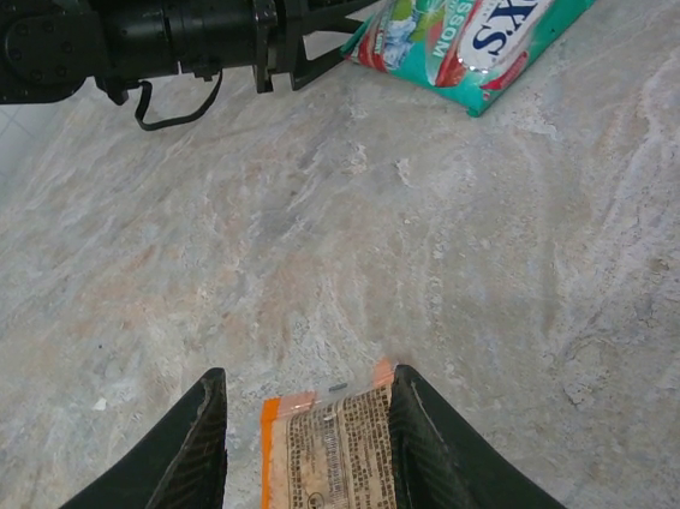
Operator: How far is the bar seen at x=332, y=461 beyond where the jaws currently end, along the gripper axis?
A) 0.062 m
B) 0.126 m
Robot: A
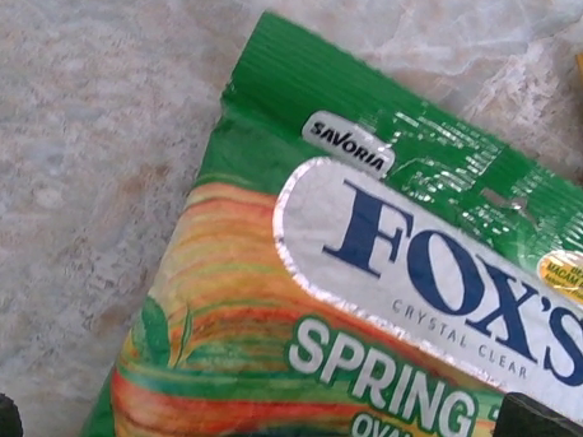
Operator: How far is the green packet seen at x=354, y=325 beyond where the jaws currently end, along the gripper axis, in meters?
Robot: 0.014 m
